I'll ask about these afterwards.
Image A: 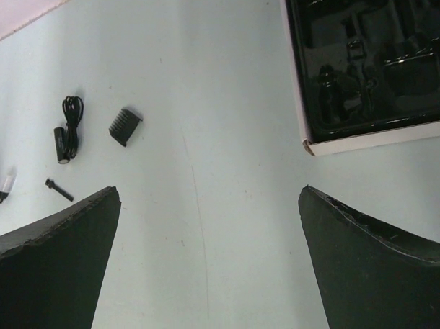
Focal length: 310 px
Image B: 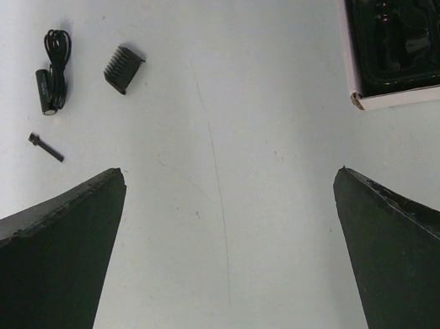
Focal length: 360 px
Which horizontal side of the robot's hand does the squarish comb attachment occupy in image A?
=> left
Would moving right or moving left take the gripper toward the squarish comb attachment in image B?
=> left
